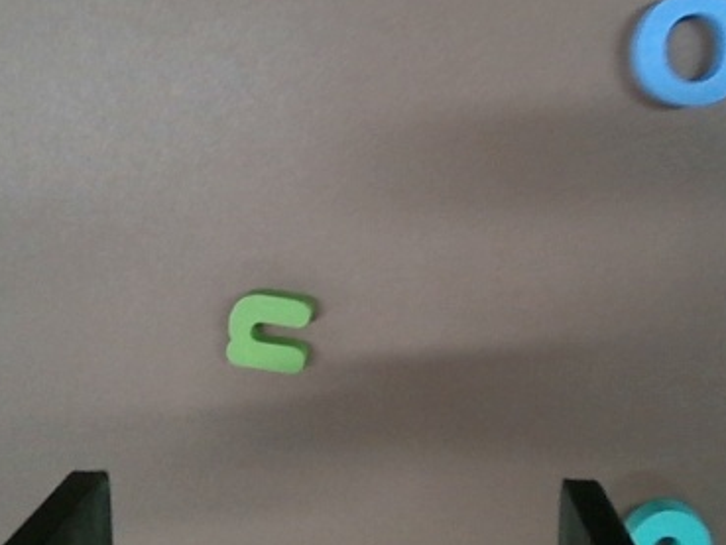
1. To bring the small green letter at (248, 329) to the teal letter at (669, 538), should the robot move it toward the left or the right side of the image?
right
2. On the screen, to get to the small green letter at (248, 329), which vertical direction does the teal letter at (669, 538) need to take?
up
